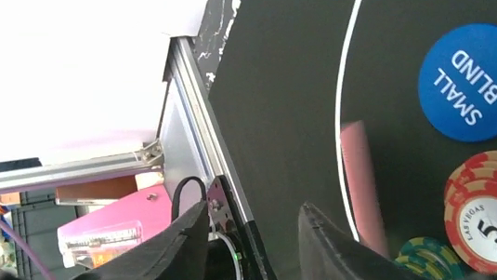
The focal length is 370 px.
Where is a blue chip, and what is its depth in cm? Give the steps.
Location: (476, 73)
Opposite edges: (476, 24), (476, 141)
Apparent span = 141 − 24 = 117 px
Physical span ≈ 4.8 cm
Distance = focal length × physical span / apparent span = 370 × 4.8 / 117 = 15.2 cm
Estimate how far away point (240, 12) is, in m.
0.33
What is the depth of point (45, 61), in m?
0.47
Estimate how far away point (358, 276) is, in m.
0.07
